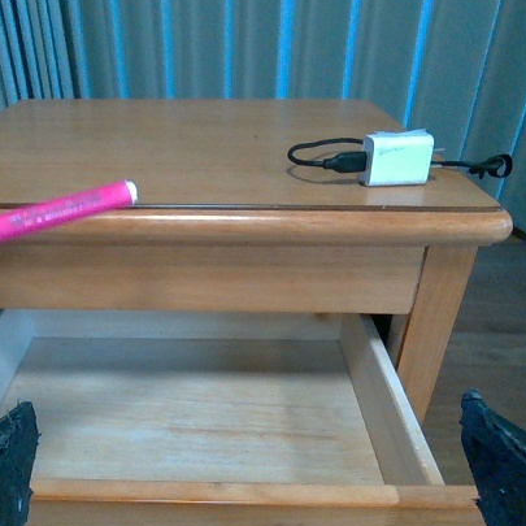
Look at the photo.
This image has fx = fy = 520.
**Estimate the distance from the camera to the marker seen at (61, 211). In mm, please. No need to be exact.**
About 267 mm

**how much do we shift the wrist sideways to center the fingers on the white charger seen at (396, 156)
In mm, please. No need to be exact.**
Right 142 mm

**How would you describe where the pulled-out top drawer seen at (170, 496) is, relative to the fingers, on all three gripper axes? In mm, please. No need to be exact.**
Left 23 mm, down 156 mm, forward 107 mm

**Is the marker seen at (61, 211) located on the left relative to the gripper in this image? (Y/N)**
Y

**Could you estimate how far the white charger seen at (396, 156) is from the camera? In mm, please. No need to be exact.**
About 391 mm

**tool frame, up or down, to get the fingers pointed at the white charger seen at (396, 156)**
Down

